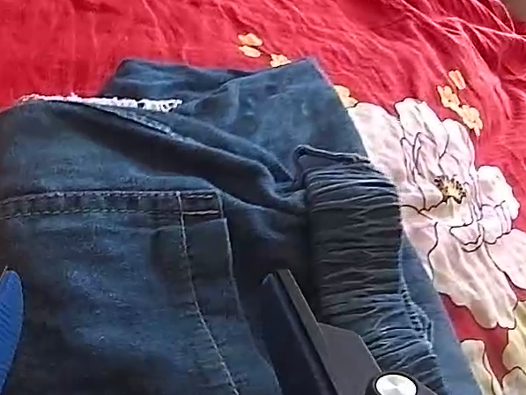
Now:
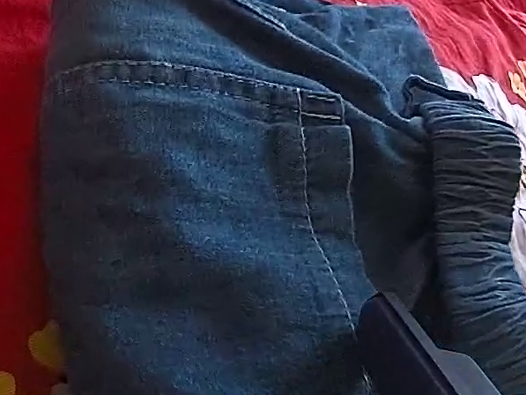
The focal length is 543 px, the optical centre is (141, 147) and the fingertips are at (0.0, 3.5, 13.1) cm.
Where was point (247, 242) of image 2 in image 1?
[139, 336]
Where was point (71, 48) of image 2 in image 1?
out of view
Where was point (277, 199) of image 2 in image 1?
[166, 294]
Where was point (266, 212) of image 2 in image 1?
[156, 307]
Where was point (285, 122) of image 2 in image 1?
[167, 226]
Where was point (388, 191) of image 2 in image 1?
[272, 266]
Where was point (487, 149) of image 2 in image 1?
[364, 213]
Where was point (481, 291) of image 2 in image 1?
[366, 342]
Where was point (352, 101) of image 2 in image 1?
[232, 191]
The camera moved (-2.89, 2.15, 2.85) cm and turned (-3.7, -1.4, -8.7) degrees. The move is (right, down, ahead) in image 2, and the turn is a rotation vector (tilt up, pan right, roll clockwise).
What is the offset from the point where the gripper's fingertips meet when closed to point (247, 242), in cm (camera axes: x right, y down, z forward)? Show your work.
Same point in image 1: (139, 336)
Lens distortion: small
With the camera's turn undone = (139, 336) rotated by (3.7, 1.4, 8.7) degrees = (127, 296)
Parallax in x = 127 - 247 = -120 px
Pixels from centre = 127 - 141 = -14 px
Depth = (focal length * move right - pixels from centre * move ahead) / parallax = (543 * (-2.89) - (-14) * 2.85) / (-120) = (-1569.27 - (-39.9)) / (-120) = -1529.37 / (-120) = 12.7 cm
Right of the camera = (x - centre x) * depth / focal length = (247 - 141) * 12.7 / 543 = 2.5 cm
Down from the camera = (y - centre y) * depth / focal length = (242 - 147) * 12.7 / 543 = 2.2 cm
Offset = (right, down, depth) - fingertips = (2.5, 2.2, 12.7) - (0.0, 3.5, 13.1) = (2.5, -1.3, -0.4) cm
Is that point where the fingertips would close? maybe
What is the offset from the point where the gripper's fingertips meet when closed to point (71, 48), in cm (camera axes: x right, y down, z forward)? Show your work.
Same point in image 1: out of view, so can't triangulate
Estimated depth ≈ 14.4 cm
Right of the camera = (x - centre x) * depth / focal length = (71 - 141) * 14.4 / 543 = -1.9 cm
Down from the camera = (y - centre y) * depth / focal length = (48 - 147) * 14.4 / 543 = -2.6 cm
Offset = (right, down, depth) - fingertips = (-1.9, -2.6, 14.4) - (0.0, 3.5, 13.1) = (-1.9, -6.1, 1.3) cm
Is that point where the fingertips would close? no
